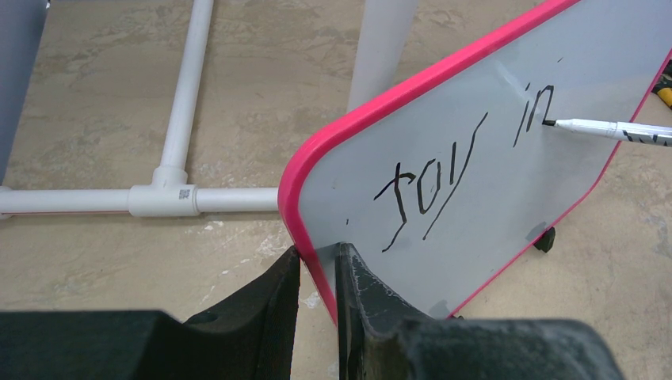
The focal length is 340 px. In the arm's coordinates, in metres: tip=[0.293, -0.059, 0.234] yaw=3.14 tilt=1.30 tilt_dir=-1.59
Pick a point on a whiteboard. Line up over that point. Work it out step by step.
Whiteboard: pixel (435, 180)
Where the gripper would land: (322, 248)
Gap right in the image ≈ 0.052 m
Gap up in the image ≈ 0.033 m
Image right, in the arm's axes = (cos(yaw), sin(yaw)) = (cos(3.14), sin(3.14)) = (-1.000, 0.002)
Image up, in the arm's axes = (-sin(yaw), cos(yaw)) = (-0.002, -1.000)
Move = gap right * image right + gap up * image up = 0.052 * (-1.000, 0.002) + 0.033 * (-0.002, -1.000) = (-0.052, -0.033) m
Target = tip + move = (0.293, -0.059) + (-0.052, -0.033) = (0.241, -0.092) m
Length of the move = sqrt((-0.052)^2 + (-0.033)^2) = 0.062 m
Lined up to begin with (within 0.02 m)? 0.062 >= 0.02, so no
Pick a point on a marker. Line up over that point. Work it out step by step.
Marker: pixel (633, 132)
Where the gripper would land: (322, 248)
Gap right in the image ≈ 0.162 m
Gap up in the image ≈ 0.063 m
Image right, in the arm's axes = (cos(yaw), sin(yaw)) = (cos(3.14), sin(3.14)) = (-1.000, 0.002)
Image up, in the arm's axes = (-sin(yaw), cos(yaw)) = (-0.002, -1.000)
Move = gap right * image right + gap up * image up = 0.162 * (-1.000, 0.002) + 0.063 * (-0.002, -1.000) = (-0.162, -0.063) m
Target = tip + move = (0.293, -0.059) + (-0.162, -0.063) = (0.131, -0.122) m
Length of the move = sqrt((-0.162)^2 + (-0.063)^2) = 0.174 m
Lined up to begin with (within 0.02 m)? 0.174 >= 0.02, so no
